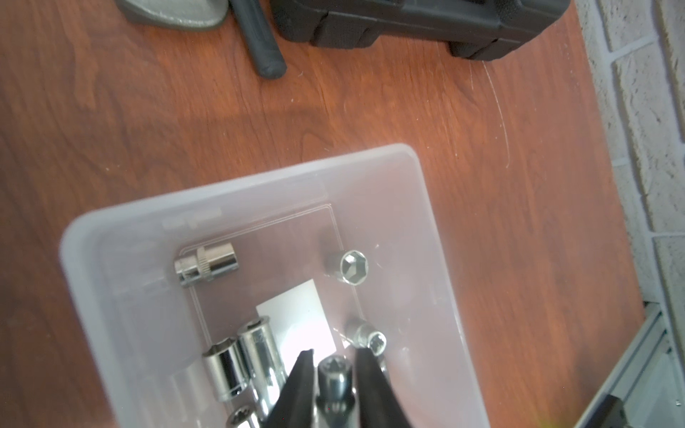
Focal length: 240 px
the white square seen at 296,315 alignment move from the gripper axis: left by 25 millimeters and down by 24 millimeters
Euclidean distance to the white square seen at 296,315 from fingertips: 53 millimeters
